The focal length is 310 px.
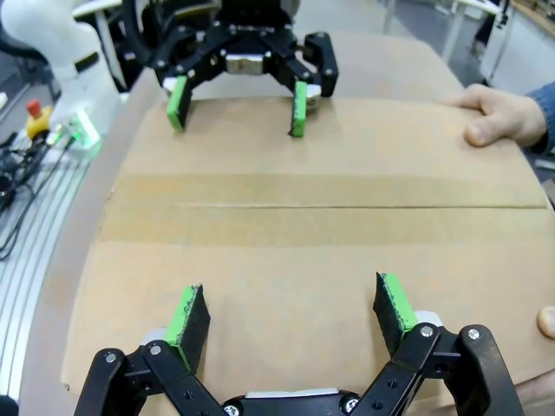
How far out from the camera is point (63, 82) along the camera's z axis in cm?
47.6

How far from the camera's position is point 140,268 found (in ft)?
0.505

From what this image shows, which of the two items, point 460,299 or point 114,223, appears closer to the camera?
point 460,299

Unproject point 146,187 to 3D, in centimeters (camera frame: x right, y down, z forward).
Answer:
(-8.3, -1.7, 18.8)

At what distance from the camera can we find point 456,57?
7.619 ft

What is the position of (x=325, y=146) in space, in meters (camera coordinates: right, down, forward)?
(0.032, -0.046, 0.208)

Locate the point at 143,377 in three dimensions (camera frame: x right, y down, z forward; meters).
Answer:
(-0.045, 0.054, 0.090)

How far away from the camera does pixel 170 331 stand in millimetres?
105

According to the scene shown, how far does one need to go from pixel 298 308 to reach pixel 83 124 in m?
0.613

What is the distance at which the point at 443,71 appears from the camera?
516 mm

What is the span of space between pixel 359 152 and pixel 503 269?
4.71 inches

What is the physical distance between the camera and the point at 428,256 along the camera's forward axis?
6.13 inches

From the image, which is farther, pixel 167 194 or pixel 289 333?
pixel 167 194

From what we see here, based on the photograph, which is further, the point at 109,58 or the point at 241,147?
the point at 109,58

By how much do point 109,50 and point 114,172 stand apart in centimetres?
154.8

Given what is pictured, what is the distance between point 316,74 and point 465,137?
137 millimetres

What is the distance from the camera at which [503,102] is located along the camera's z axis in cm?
23.4

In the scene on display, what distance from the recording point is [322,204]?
179mm

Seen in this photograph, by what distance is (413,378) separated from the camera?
0.076 meters

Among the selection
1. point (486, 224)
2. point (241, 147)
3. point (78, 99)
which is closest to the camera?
point (486, 224)

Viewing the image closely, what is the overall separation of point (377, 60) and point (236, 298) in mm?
542

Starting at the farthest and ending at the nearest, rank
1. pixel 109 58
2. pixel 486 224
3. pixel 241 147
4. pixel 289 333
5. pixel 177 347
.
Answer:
pixel 109 58 > pixel 241 147 > pixel 486 224 > pixel 289 333 > pixel 177 347

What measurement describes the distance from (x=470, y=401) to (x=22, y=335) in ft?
1.851
